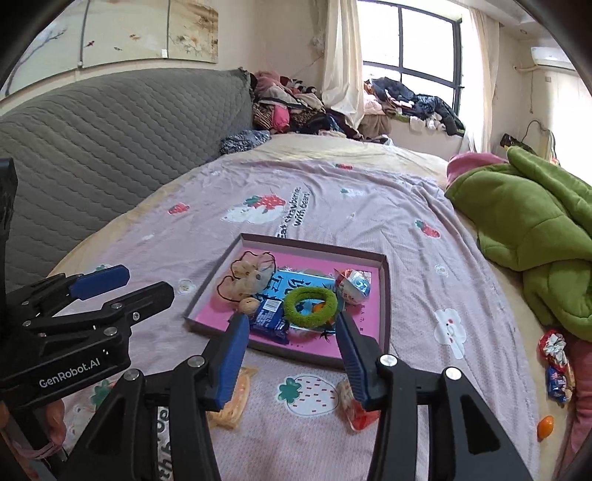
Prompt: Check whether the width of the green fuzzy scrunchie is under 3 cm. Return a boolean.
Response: False

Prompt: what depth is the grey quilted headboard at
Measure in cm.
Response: 62.0

